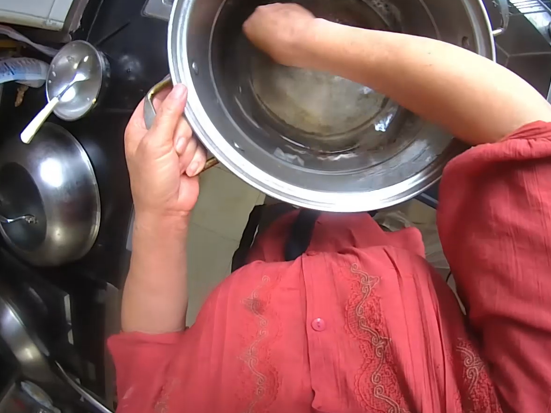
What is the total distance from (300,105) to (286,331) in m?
0.29

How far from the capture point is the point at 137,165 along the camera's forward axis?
0.708ft

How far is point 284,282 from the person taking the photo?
283 mm

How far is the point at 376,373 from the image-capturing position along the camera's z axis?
6.95 inches

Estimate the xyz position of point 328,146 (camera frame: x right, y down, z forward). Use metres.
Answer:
(0.073, -0.082, 0.388)

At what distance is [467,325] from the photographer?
0.17 metres

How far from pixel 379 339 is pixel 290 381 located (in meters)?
0.07

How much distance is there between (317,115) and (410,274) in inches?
9.99

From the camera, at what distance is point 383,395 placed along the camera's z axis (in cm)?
15.9

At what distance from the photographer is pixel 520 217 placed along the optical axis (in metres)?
0.13

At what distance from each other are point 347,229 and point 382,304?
0.648 feet

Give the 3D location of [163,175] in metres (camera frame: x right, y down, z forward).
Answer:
(-0.090, -0.025, 0.218)

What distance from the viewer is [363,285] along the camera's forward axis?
0.24 m

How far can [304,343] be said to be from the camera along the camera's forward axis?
0.736 feet

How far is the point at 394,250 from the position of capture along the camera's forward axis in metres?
0.26

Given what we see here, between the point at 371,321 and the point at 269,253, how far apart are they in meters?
0.23

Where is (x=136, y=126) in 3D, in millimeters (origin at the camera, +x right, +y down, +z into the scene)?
(-125, -71, 230)

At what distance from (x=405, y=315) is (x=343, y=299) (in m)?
0.06
